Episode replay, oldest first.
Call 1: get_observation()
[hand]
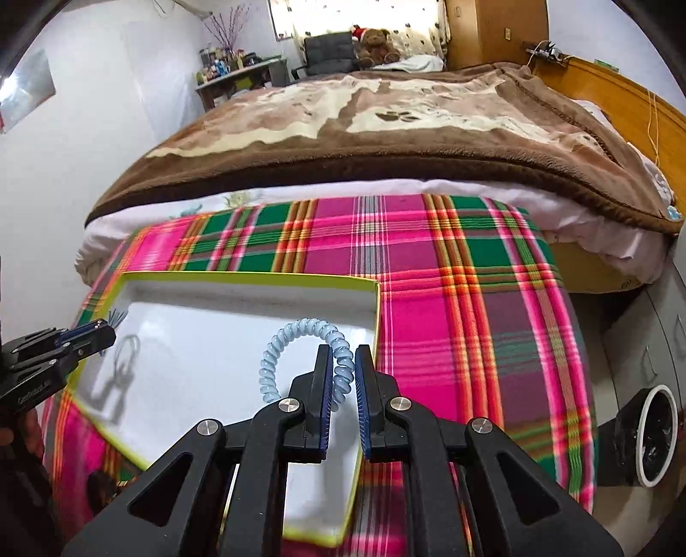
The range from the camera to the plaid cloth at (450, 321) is 0.169 m.
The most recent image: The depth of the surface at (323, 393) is 0.083 m.
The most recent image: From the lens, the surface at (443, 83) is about 0.944 m away.
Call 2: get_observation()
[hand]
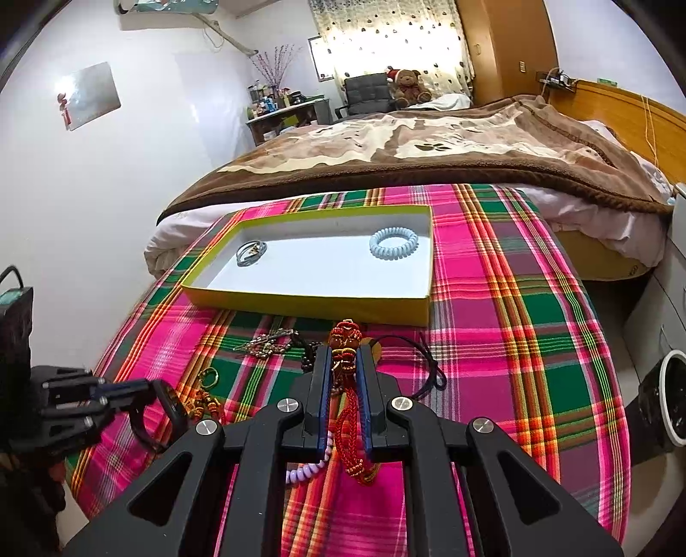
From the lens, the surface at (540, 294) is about 0.191 m away.
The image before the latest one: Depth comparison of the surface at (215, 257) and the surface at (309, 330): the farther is the surface at (215, 257).
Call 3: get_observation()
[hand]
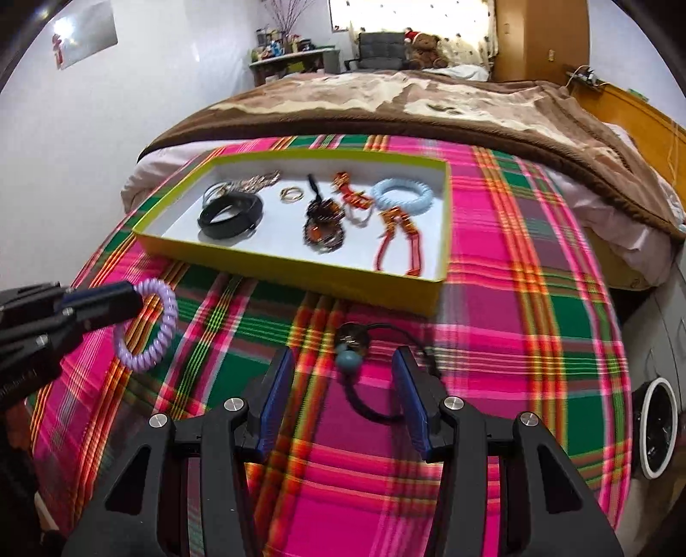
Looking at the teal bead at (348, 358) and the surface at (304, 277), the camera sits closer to the teal bead at (348, 358).
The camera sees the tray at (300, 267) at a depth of 0.147 m.
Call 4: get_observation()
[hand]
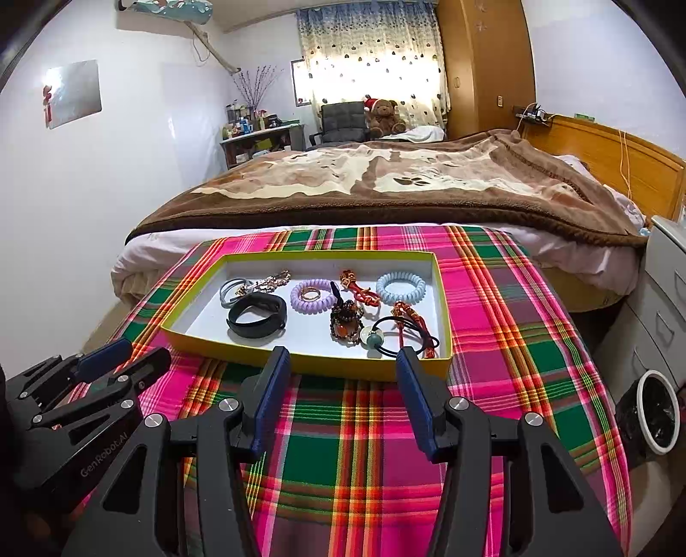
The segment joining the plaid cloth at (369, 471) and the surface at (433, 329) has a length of 0.142 m.
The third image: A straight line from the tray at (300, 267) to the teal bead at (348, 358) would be 0.056 m long.
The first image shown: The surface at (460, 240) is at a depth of 0.210 m.
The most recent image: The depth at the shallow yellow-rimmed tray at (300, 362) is 0.200 m.
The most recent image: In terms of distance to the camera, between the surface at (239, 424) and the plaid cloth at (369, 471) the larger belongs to the plaid cloth at (369, 471).
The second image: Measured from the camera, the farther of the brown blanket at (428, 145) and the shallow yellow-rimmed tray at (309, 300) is the brown blanket.
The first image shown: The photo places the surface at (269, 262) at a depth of 0.233 m.
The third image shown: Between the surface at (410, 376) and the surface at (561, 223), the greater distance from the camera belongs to the surface at (561, 223).
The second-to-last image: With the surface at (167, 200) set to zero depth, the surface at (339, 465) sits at -0.132 m.
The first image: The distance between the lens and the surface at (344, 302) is 0.177 m.
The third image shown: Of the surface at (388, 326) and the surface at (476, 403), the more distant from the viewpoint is the surface at (388, 326).
